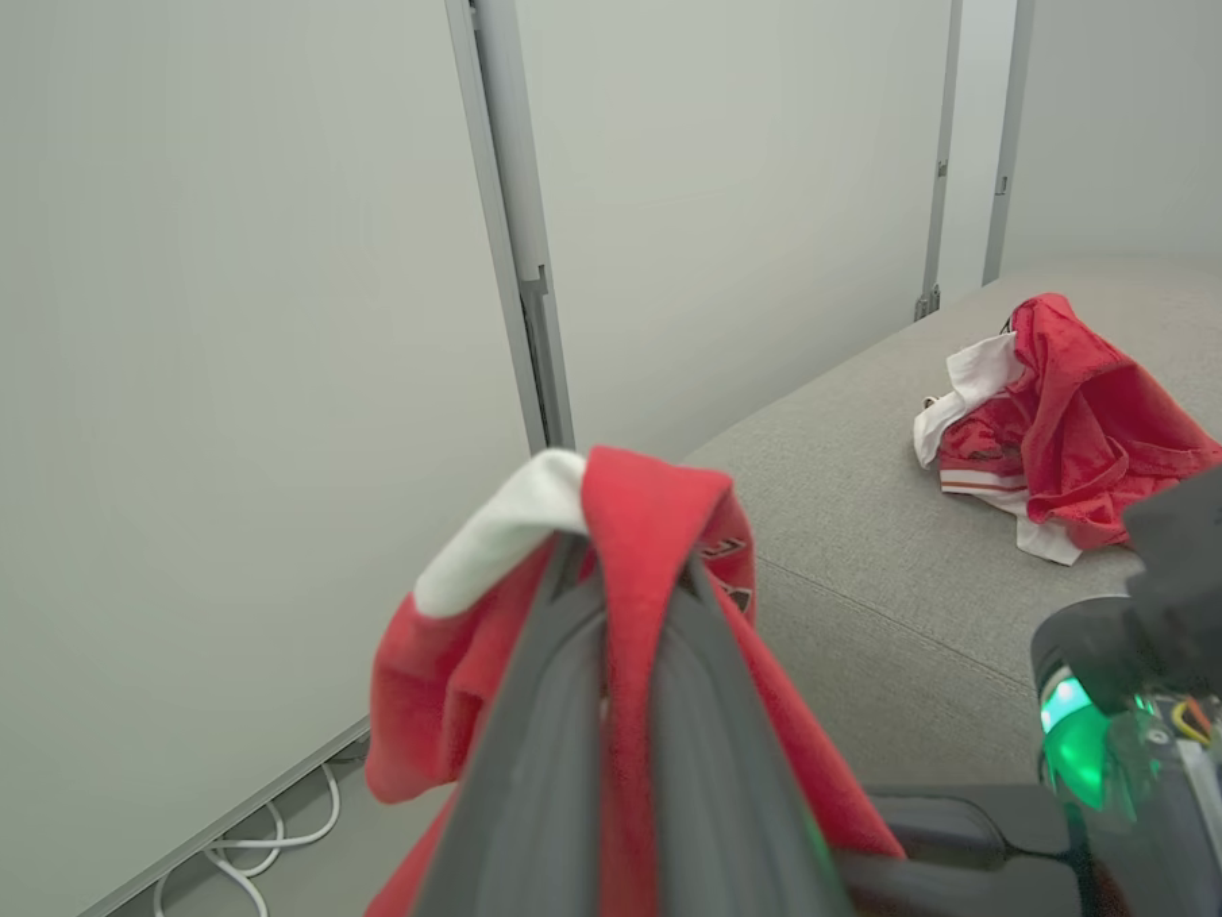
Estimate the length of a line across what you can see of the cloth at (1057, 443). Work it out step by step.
Actual size ≈ 12.7 cm
Opposite edges: (999, 507), (1133, 361)
Apparent size = √((1133 − 999)² + (507 − 361)²) = 198 px
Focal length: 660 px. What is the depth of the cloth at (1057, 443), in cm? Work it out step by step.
Depth = focal length × actual size / apparent size = 660 × 12.7 / 198 = 42.3 cm
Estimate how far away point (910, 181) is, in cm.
132.1
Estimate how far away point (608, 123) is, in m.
0.755
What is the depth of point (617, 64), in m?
0.740
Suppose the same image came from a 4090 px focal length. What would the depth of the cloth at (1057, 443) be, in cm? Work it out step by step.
Depth = focal length × actual size / apparent size = 4090 × 12.7 / 198 = 262.3 cm
